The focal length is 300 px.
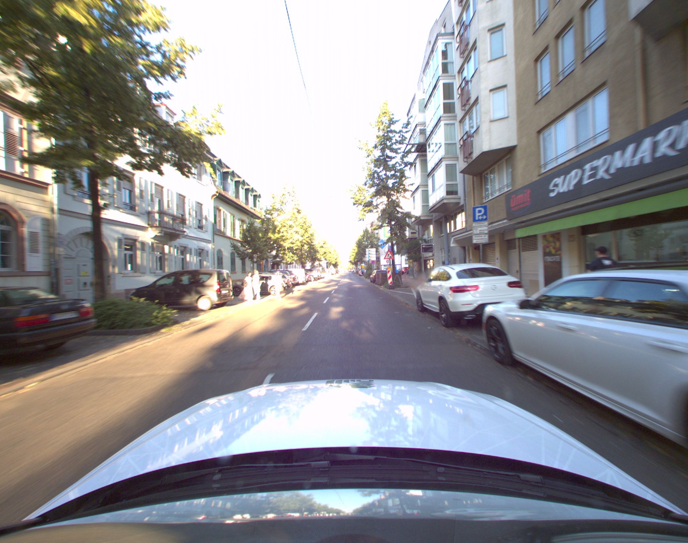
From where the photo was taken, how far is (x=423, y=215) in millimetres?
26018

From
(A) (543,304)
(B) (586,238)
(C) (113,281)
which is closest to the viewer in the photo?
(A) (543,304)

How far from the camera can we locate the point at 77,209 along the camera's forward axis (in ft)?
43.9

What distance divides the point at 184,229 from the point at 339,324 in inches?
739

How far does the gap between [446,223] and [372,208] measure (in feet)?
19.5

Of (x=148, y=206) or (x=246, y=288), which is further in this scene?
(x=148, y=206)

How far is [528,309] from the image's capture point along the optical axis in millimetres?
4025

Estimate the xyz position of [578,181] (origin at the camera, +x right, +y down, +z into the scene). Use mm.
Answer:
(6307, -2390, 7893)

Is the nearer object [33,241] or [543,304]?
[543,304]

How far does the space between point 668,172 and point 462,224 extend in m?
15.3

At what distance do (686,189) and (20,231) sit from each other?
63.9ft

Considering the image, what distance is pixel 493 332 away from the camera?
5.03 metres

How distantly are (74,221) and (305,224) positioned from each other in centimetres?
2462

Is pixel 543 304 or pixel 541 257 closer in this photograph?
pixel 543 304

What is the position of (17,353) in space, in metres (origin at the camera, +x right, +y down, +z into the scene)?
(-5.83, 1.44, 5.33)

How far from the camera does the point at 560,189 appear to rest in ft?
28.0

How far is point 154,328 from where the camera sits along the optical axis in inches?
330

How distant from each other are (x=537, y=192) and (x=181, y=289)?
14.1 meters

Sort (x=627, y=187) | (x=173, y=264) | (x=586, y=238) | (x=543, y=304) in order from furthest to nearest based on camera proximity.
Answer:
(x=173, y=264) > (x=586, y=238) > (x=627, y=187) > (x=543, y=304)

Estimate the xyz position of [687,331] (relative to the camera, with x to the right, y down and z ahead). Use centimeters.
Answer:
(249, 43, 213)

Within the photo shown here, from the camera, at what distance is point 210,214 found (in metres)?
26.3

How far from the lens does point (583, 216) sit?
8072mm

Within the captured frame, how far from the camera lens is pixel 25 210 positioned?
1128cm
